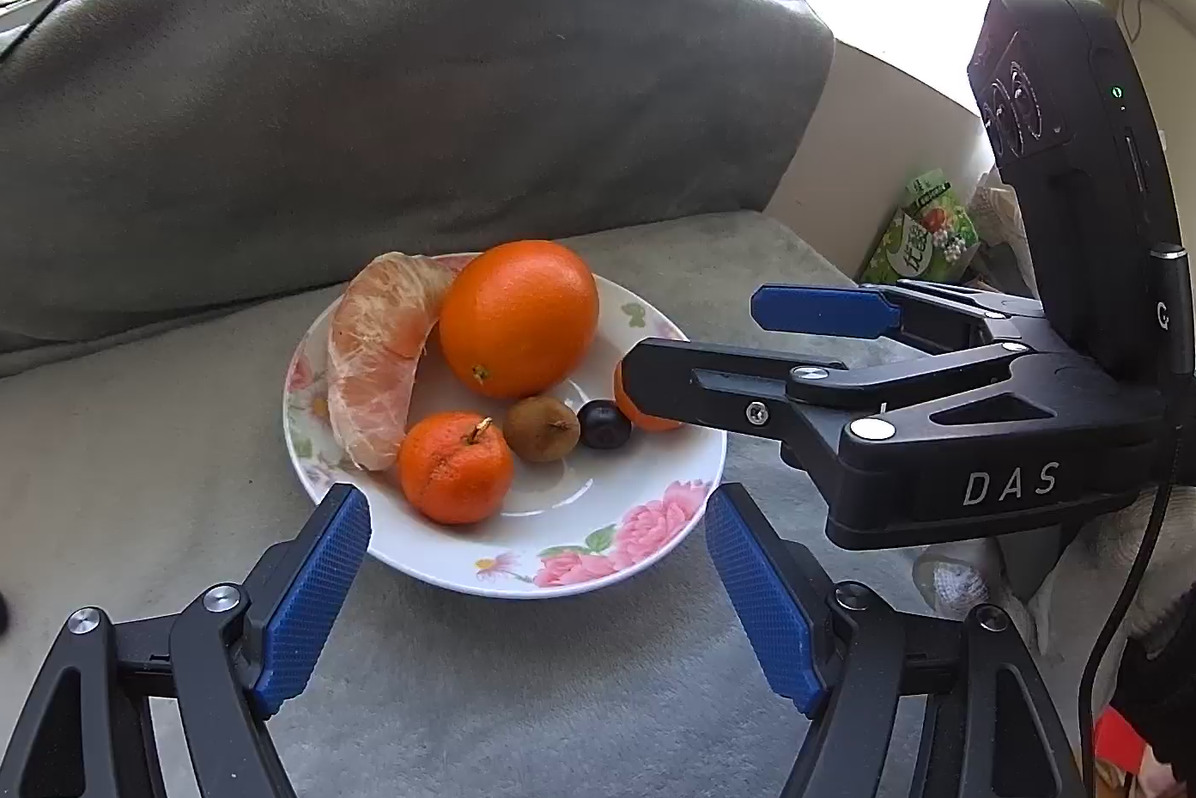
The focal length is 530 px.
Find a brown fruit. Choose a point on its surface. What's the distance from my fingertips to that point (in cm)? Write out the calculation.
Where the fingertips would meet: at (536, 487), depth: about 13.1 cm
Brown fruit: at (540, 428), depth: about 19.9 cm
Ahead = object depth - fingertip depth = 19.9 - 13.1 = 6.8 cm
Right of the fingertips: about 0.1 cm
Down from the fingertips: about -0.5 cm
Distance = sqrt(ahead^2 + right^2 + down^2) = sqrt(6.8^2 + 0.1^2 + (-0.5)^2) = 6.8 cm
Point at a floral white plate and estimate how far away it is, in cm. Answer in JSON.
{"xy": [579, 524], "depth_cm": 18.6}
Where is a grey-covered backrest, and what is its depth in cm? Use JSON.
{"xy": [258, 109], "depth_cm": 18.8}
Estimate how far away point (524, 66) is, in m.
0.253
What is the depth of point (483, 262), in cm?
21.4
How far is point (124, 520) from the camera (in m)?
0.158
